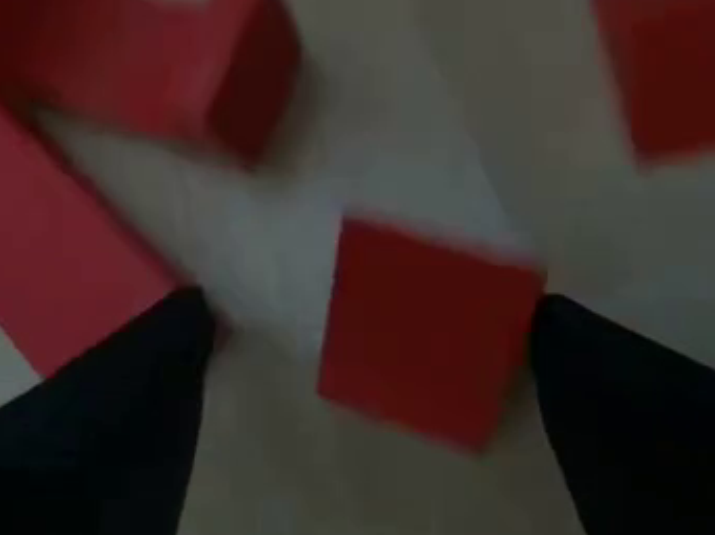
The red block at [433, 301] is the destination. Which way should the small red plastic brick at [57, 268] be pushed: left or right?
right
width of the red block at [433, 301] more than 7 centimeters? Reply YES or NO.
NO
